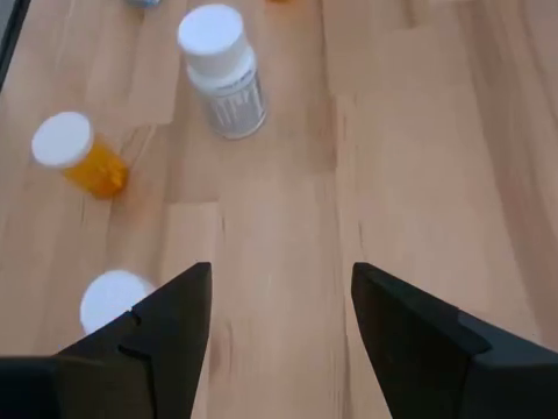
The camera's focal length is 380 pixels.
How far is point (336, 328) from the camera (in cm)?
25.2
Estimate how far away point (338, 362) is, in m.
0.24
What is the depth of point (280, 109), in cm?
32.4
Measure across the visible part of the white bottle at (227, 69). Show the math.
True size ≈ 4.8 cm
Edges: (192, 82), (256, 59)
Size in the image = sqrt((256 - 192)^2 + (82 - 59)^2) = 68 px
